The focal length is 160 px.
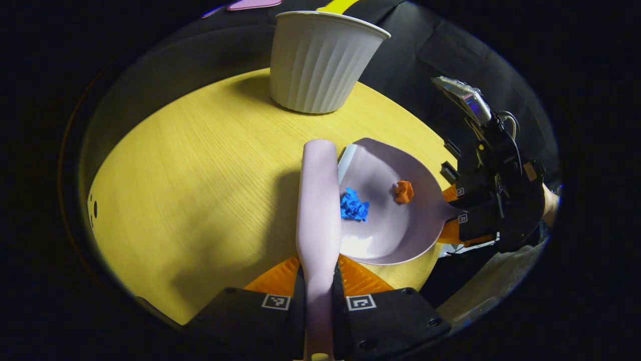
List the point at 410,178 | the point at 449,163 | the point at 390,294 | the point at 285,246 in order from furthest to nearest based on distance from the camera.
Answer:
the point at 449,163 → the point at 410,178 → the point at 285,246 → the point at 390,294

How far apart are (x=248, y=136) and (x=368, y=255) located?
0.269 metres

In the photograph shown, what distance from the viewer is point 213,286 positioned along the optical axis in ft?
0.388

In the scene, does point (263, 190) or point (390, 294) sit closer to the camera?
point (390, 294)

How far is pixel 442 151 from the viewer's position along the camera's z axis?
14.21 inches

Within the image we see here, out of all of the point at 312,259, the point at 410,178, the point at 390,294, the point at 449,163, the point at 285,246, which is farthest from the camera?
the point at 449,163

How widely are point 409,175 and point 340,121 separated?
0.589 ft

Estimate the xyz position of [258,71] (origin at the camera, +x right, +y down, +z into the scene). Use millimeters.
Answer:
(-193, -397, 354)

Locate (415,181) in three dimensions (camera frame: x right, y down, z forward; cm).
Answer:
(15.2, -0.4, 22.4)

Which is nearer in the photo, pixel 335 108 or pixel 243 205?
pixel 243 205

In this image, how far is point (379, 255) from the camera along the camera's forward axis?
6.99 inches

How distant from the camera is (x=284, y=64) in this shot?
0.618 ft

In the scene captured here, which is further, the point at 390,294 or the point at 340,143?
the point at 340,143

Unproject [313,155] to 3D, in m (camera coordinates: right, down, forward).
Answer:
(-0.006, -0.029, 0.141)

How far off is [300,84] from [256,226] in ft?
0.835

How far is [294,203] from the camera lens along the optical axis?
0.195 metres

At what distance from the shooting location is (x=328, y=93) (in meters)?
0.243

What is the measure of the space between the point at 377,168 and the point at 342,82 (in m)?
0.179

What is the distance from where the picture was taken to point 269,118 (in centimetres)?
26.5

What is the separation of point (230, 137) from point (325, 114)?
0.194 meters

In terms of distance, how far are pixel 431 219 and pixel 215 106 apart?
1.515ft

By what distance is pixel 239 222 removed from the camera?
16.7cm

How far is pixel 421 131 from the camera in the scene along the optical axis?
1.230 feet
